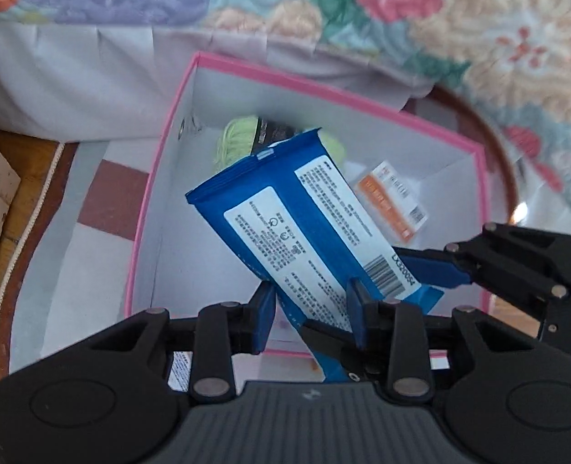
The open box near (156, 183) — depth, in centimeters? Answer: roughly 22.4 cm
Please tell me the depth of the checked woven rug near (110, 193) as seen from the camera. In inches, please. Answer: roughly 11.7 in
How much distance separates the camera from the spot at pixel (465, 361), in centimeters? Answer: roughly 7.1 cm
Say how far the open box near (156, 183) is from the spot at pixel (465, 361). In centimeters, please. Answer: roughly 21.3 cm
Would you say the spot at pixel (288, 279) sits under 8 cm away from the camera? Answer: no
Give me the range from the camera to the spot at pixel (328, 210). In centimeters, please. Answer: roughly 17.1 cm
